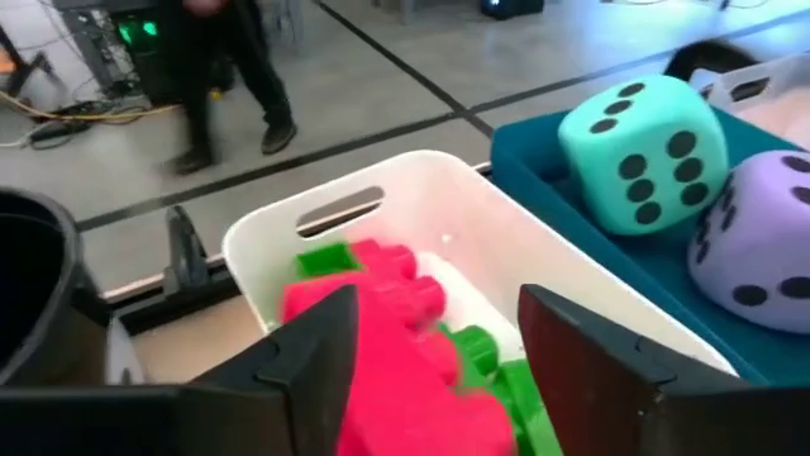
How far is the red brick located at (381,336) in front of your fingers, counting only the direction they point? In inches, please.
1.8 in.
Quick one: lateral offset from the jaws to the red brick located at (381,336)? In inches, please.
0.8 in left.
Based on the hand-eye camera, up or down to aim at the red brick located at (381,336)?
Down.
